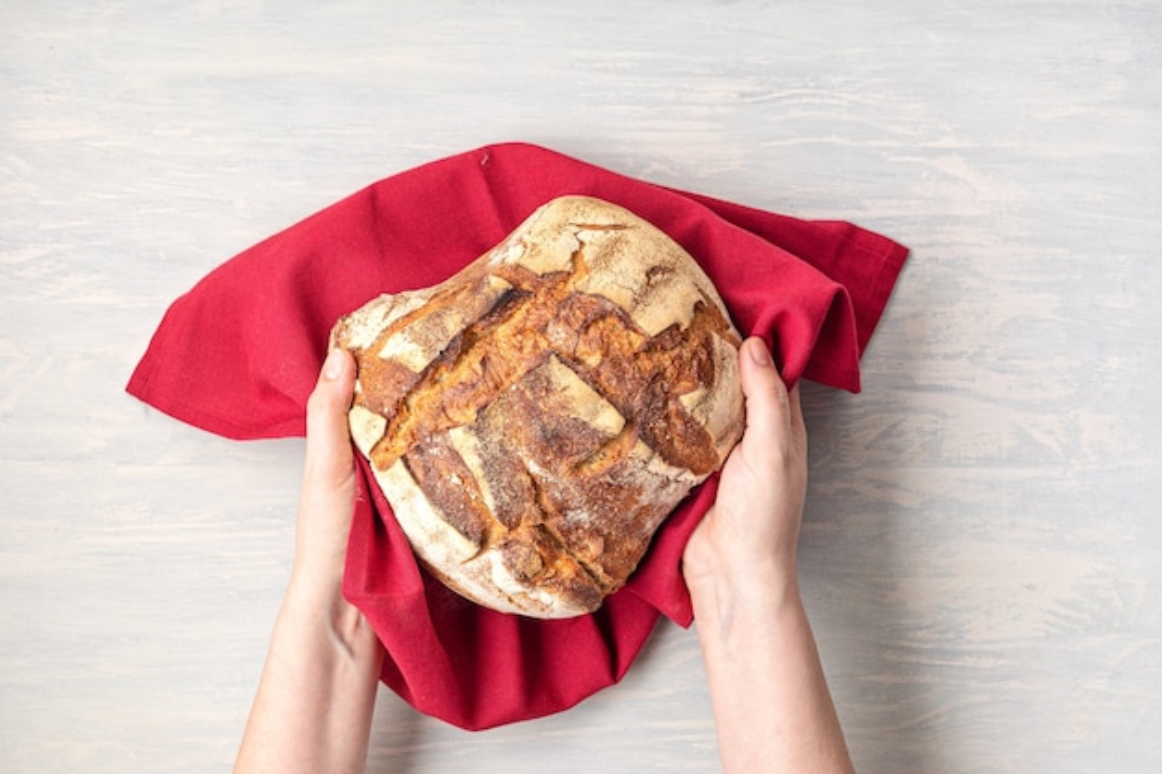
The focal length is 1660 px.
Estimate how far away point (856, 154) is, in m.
1.002
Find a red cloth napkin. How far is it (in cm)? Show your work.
Position in the image: (424, 244)
Edge pixels: (134, 394), (880, 310)
Span in the image = sqrt((880 - 134)^2 + (394 - 310)^2) = 751 px
Physical span ≈ 42.0 cm
Depth = focal length * physical span / span in the image = 1660 * 42.0 / 751 = 92.8 cm
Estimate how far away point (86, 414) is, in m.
0.980
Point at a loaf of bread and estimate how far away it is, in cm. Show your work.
Position in the image: (548, 405)
Edge pixels: (426, 565), (671, 242)
Span in the image = sqrt((671 - 426)^2 + (565 - 242)^2) = 405 px
Physical span ≈ 20.5 cm
Depth = focal length * physical span / span in the image = 1660 * 20.5 / 405 = 84.0 cm
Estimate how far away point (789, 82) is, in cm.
100.1
